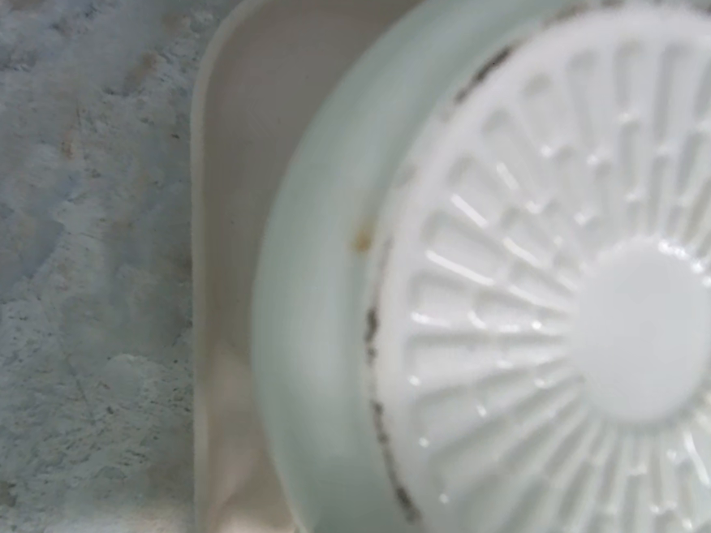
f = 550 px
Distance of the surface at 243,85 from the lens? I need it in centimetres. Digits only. 14.8
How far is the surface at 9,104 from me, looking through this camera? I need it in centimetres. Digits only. 13.5
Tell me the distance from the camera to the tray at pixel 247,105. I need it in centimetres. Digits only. 14.8
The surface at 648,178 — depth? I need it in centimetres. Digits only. 6.8
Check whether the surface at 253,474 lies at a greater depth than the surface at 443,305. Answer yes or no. Yes.
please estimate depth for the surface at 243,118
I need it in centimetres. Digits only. 14.7
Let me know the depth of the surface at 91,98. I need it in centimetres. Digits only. 13.9
